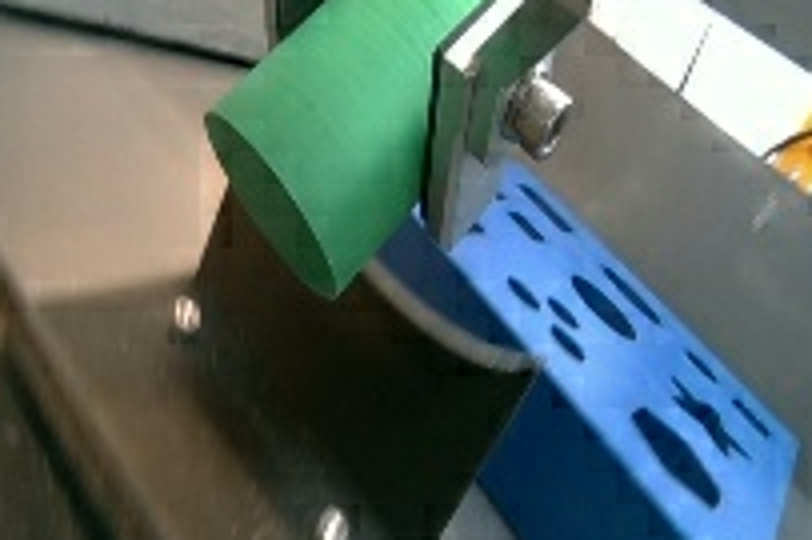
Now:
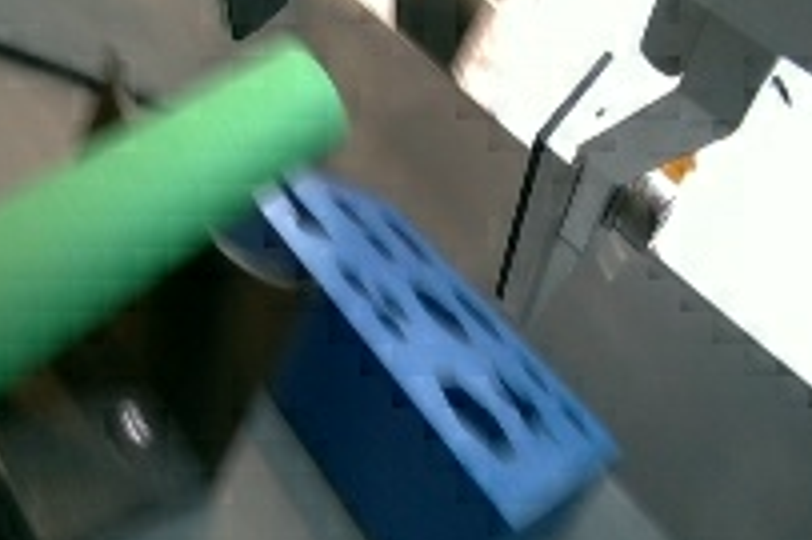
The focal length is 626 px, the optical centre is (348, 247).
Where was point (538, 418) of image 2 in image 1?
[722, 427]
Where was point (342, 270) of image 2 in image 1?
[506, 277]
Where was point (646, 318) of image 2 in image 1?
[805, 273]
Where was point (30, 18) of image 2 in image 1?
out of view
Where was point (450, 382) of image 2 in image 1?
[639, 408]
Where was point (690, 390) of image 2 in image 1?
out of view
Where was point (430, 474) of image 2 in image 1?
out of view
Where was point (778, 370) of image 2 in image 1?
out of view
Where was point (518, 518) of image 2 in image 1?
out of view
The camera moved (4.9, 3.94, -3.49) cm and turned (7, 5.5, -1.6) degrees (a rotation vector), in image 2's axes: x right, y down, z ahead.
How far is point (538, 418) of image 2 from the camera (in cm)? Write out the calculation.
In image 1: (722, 427)
Lens distortion: small, but non-square pixels can throw off triangulation
Estimated depth ≈ 36.2 cm
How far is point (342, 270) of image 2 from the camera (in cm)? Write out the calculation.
In image 1: (506, 277)
Lens distortion: small
With the camera's turn undone = (506, 277) rotated by (-7, -5.5, 1.6) degrees = (443, 357)
Parallax in x = 443 − 342 = 101 px
Pixels from centre = 443 − 348 = 95 px
Depth = (focal length × move right − pixels from centre × move ahead) ÷ parallax = (626 × 4.9 − 95 × (-3.49)) ÷ 101 = (3067.4 − (-331.55)) ÷ 101 = 3398.95 ÷ 101 = 33.7 cm
